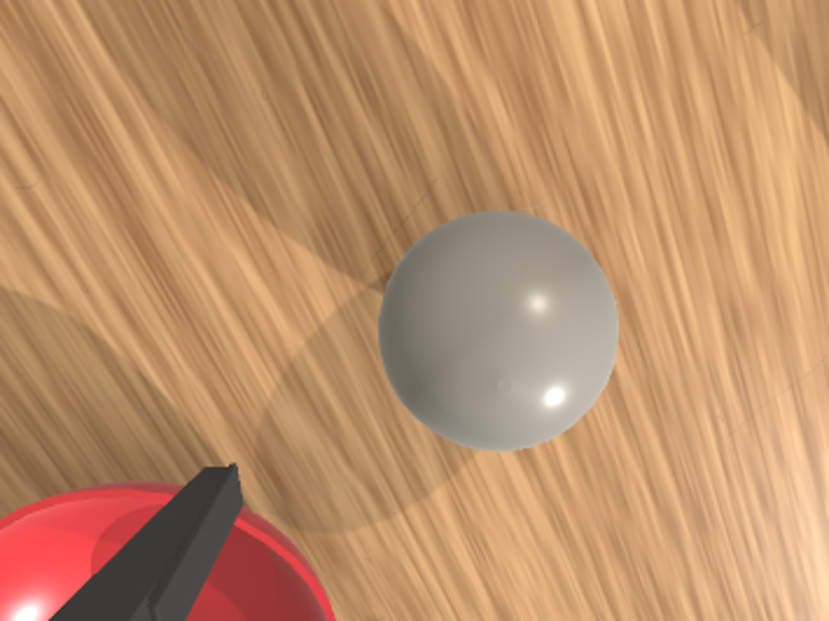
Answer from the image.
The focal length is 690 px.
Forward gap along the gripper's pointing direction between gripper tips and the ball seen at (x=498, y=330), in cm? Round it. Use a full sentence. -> For the fingertips to be even with the ball seen at (x=498, y=330), the arm must advance 4 cm.
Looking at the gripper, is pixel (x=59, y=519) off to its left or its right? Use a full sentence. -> With respect to the fingers, pixel (x=59, y=519) is located on the left.
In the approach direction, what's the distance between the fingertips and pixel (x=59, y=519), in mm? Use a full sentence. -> The along-axis distance from the fingertips to pixel (x=59, y=519) works out to 88 mm.
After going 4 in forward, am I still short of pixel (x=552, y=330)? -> no
